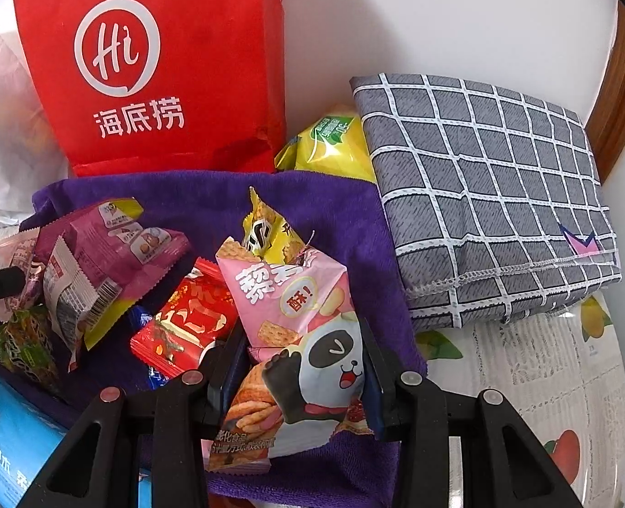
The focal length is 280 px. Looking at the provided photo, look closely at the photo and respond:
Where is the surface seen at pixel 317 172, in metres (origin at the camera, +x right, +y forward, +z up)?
(0.004, 0.213, 0.063)

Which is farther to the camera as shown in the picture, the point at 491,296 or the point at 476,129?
the point at 476,129

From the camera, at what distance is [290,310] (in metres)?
0.091

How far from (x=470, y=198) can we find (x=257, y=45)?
0.189 metres

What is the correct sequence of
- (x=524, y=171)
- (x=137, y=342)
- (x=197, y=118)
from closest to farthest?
(x=137, y=342) < (x=197, y=118) < (x=524, y=171)

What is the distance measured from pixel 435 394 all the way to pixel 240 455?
62 mm

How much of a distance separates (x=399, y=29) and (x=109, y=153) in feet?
1.013

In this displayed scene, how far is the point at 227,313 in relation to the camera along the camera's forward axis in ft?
0.413

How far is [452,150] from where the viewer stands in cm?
21.1

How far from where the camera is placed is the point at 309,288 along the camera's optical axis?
9.3 centimetres

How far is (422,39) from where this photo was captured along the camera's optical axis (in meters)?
0.214

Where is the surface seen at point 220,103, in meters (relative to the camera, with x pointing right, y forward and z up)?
(-0.064, 0.172, 0.107)

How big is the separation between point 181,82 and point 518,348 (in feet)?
1.029

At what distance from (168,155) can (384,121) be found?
0.598 feet

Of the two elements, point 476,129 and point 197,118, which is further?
point 476,129

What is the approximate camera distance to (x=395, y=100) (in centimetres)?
21.6

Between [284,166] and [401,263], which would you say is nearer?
[401,263]

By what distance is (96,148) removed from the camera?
0.634 ft

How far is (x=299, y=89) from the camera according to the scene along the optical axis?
0.867ft

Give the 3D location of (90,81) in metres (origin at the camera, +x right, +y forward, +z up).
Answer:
(-0.175, 0.138, 0.138)

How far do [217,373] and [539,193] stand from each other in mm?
305

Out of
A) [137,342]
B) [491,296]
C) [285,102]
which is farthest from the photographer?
[285,102]

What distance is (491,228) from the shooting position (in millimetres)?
187
